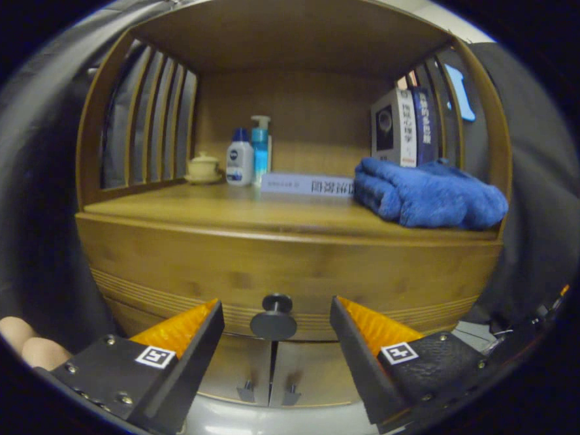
Distance of the spot at <156, 130> from the lens?
33.8 cm
How far is the small lidded cup at <203, 168> from me, looking through this camera?
42.7 cm
Which has the larger distance to the camera, the countertop at <221, 208> or the folded blue towel at <430, 198>?
the countertop
So how far is the small lidded cup at <203, 168> from the spot at <100, 215>?
28.0 cm
